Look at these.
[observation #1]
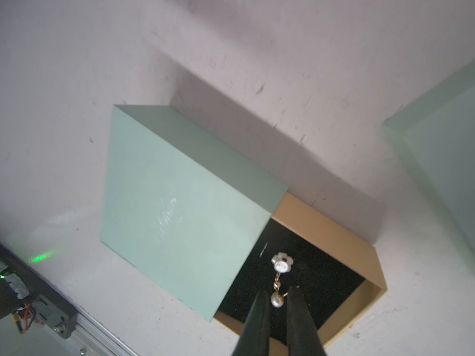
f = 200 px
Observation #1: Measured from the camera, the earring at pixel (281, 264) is 4.3 in away.
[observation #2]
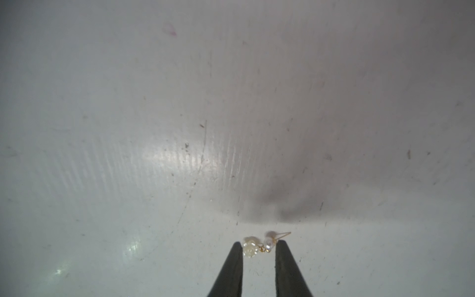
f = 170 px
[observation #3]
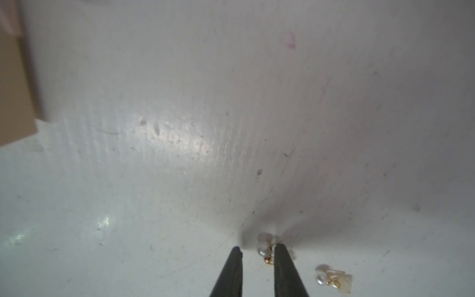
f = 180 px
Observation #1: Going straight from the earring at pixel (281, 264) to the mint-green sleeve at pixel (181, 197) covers 2.5 in.
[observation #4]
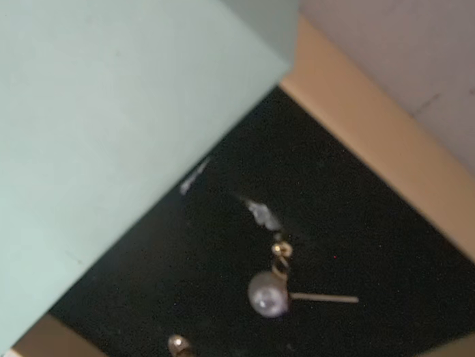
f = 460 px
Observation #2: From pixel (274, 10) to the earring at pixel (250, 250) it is 5.2 in.
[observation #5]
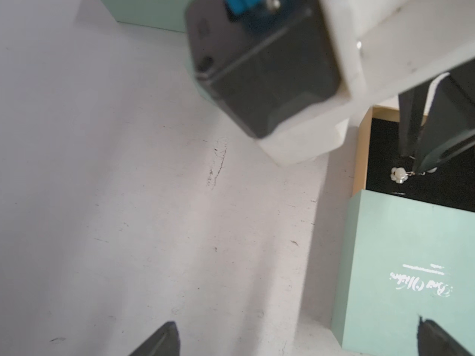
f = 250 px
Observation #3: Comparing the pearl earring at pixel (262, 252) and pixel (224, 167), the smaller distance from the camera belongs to pixel (224, 167).
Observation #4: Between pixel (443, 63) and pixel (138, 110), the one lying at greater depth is pixel (443, 63).
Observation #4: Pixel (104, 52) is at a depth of 2.2 in.
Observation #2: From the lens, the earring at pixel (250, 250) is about 4.7 in away.
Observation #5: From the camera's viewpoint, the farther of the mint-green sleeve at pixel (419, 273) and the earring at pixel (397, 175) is the earring.
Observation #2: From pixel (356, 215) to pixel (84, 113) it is 6.4 in.
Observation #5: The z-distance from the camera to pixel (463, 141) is 4.1 in.
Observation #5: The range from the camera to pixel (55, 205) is 8.2 in.
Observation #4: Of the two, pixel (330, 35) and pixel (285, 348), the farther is pixel (285, 348).
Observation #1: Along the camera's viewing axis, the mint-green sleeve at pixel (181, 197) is 3.9 in out.
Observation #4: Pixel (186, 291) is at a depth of 4.8 in.
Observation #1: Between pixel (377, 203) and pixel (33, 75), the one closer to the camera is pixel (377, 203).
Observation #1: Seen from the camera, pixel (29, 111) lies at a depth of 7.1 in.
